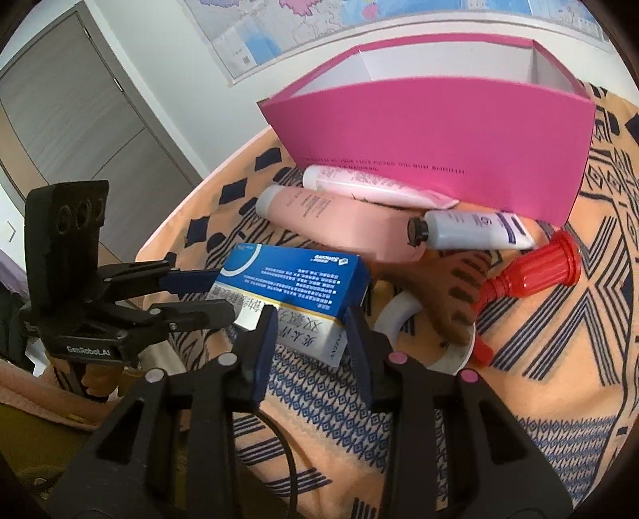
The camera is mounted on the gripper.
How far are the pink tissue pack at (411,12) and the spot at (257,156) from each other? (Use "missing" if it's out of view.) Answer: missing
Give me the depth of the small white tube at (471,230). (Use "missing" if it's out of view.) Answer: 12.2 cm
